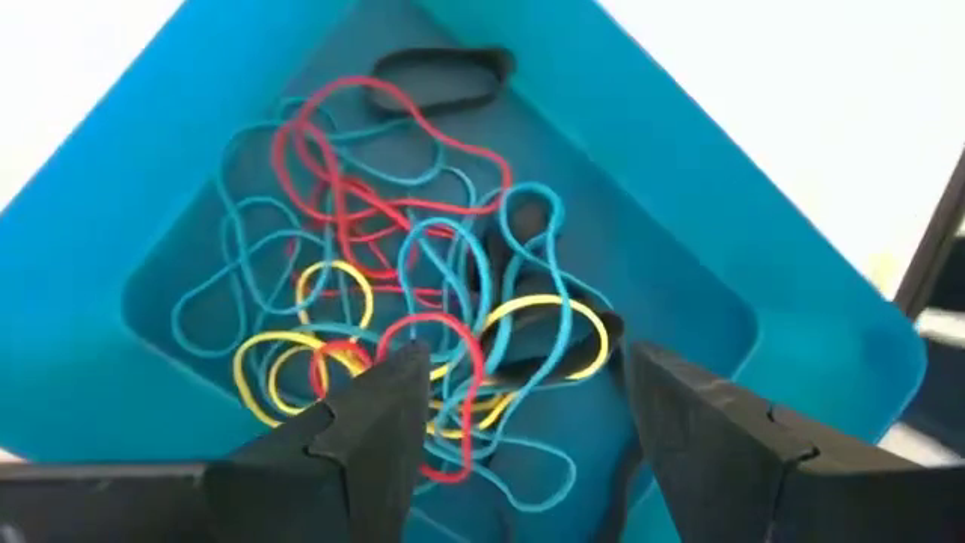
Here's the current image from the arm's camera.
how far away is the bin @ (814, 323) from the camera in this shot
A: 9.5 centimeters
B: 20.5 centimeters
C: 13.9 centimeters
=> B: 20.5 centimeters
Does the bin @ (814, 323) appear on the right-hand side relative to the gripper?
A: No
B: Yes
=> B: Yes
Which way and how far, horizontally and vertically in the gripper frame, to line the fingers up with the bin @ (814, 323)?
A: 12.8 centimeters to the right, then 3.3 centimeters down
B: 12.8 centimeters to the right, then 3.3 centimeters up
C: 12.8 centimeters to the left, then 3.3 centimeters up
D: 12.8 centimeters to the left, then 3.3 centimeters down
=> A: 12.8 centimeters to the right, then 3.3 centimeters down
